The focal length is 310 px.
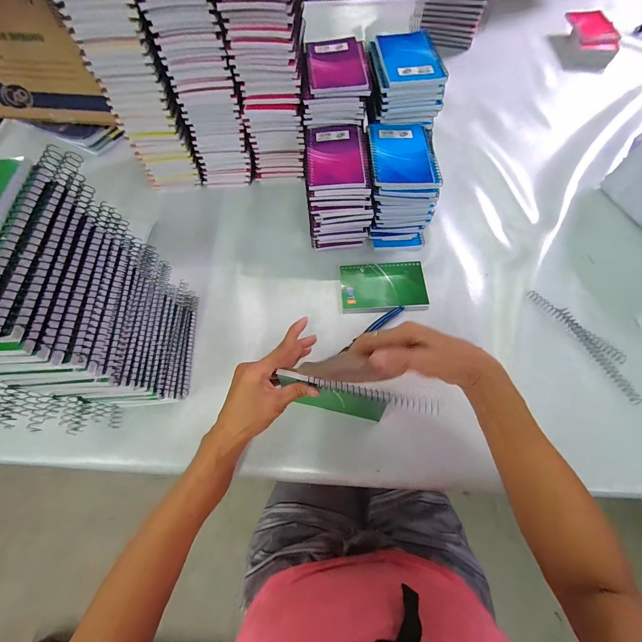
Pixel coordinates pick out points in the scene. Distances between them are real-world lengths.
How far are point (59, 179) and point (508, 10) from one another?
1203 mm

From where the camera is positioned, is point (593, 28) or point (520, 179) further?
point (593, 28)

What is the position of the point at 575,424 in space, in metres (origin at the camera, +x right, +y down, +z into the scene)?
(0.322, 0.132, 0.393)

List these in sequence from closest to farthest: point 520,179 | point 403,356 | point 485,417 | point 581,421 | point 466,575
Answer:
point 403,356, point 485,417, point 581,421, point 466,575, point 520,179

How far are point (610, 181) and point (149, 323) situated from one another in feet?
2.515

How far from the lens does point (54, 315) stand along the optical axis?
231mm

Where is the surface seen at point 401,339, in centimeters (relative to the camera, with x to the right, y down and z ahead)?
(7.9, 1.8, 30.5)

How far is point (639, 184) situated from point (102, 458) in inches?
35.02

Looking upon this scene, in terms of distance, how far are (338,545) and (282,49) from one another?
693 mm

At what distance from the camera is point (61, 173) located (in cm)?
25.2

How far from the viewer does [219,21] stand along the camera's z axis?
0.395 meters

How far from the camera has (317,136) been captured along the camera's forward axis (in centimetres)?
48.4

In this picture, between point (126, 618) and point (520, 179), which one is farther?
point (520, 179)

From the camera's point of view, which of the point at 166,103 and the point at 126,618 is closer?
the point at 126,618

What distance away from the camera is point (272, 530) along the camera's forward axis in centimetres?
48.4

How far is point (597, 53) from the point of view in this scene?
73.1cm

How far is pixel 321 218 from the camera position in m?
0.481

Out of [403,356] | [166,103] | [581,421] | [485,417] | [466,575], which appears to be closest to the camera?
[403,356]

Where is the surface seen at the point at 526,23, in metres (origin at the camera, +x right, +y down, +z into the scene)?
(0.544, -0.787, 0.820)

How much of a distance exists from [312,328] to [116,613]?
0.347m

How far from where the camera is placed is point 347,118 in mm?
477

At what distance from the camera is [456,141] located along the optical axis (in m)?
0.602

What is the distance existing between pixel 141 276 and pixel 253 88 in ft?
1.080
